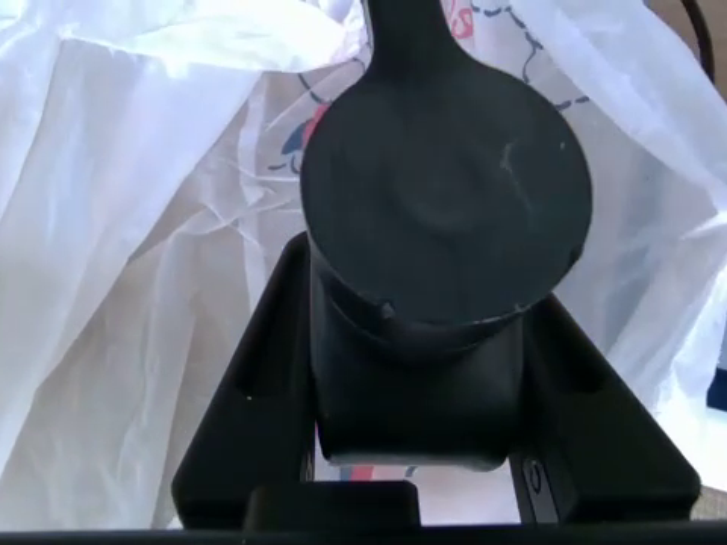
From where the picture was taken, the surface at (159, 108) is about 22.2 centimeters away.
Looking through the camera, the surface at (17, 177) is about 19.8 centimeters away.
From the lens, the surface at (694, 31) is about 25.8 centimeters away.
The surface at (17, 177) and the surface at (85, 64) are 5.5 centimeters apart.
